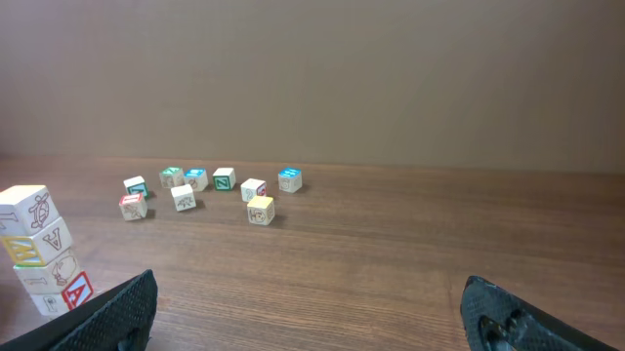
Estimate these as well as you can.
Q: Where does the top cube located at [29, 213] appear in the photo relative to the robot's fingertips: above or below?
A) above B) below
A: A
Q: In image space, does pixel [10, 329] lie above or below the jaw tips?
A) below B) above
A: A
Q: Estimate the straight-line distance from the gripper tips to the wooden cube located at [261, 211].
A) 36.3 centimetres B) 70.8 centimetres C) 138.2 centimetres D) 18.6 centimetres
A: A
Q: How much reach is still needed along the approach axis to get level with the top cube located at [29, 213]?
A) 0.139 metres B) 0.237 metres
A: A
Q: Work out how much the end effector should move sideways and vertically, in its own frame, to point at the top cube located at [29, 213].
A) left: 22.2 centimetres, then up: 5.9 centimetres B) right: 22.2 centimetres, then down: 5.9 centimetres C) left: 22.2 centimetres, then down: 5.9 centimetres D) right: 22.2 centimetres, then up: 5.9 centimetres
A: C
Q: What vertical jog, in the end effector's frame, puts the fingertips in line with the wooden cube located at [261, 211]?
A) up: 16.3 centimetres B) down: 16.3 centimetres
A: B
